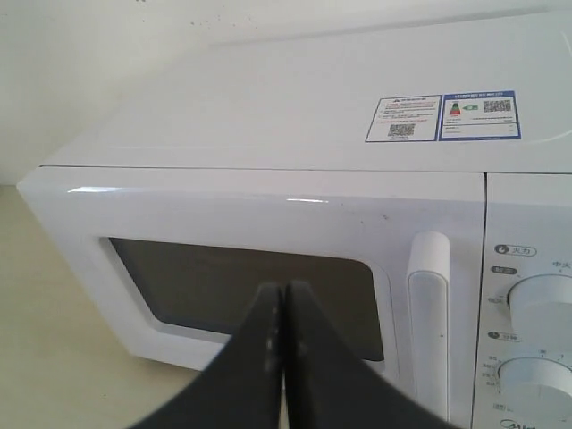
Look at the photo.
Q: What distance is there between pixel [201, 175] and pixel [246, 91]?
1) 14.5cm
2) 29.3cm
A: 1
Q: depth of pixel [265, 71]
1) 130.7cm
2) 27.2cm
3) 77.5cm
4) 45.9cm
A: 4
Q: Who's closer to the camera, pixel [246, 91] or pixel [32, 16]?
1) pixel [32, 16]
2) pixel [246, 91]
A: 2
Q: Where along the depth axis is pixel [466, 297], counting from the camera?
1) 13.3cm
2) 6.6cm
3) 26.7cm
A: 3
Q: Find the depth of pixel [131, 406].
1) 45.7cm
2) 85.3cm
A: 1
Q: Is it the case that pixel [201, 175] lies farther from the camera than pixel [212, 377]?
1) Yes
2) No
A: 1
